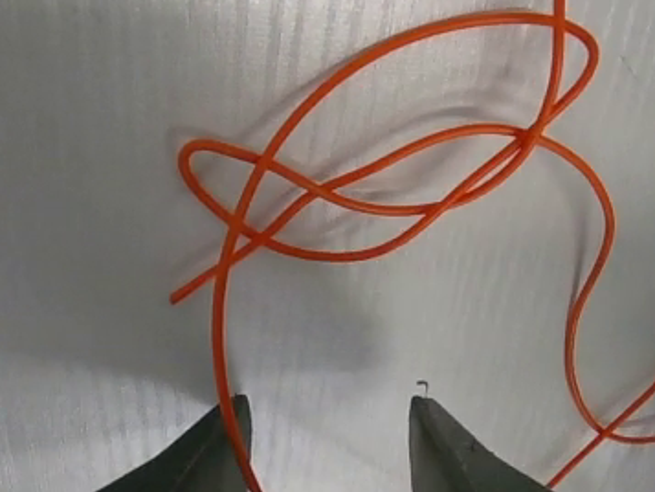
* **depth of the point at (166, 250):** 5.1 in
* **the point at (88, 434) distance from the point at (235, 166):** 2.4 in
* **3D distance between the point at (166, 250) and the point at (33, 223):** 0.9 in
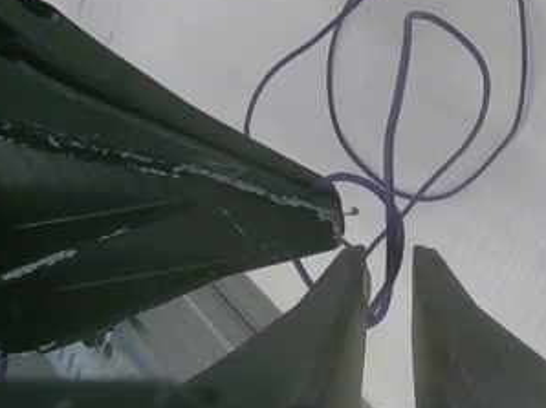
* **depth of the point at (156, 22):** 16.4 in
* **the point at (268, 310) distance from the point at (458, 396):** 11.5 in
* **3D distance between the point at (262, 116) and the point at (156, 22):** 4.0 in
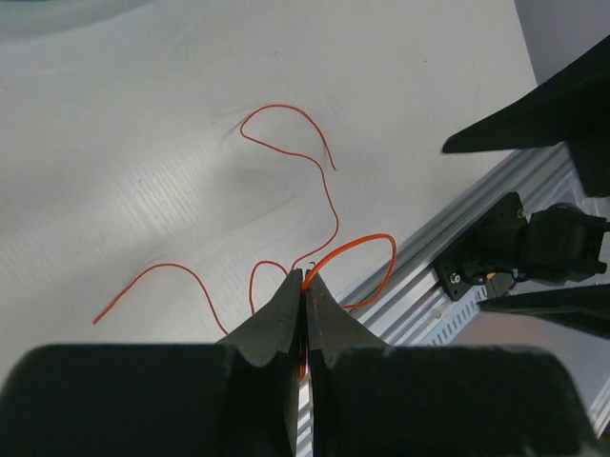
* **depth of the point at (456, 38):** 19.7 in
* **the point at (483, 236) distance from the point at (430, 233):** 3.2 in
* **3D distance between the point at (407, 237) and the point at (91, 339):** 14.1 in
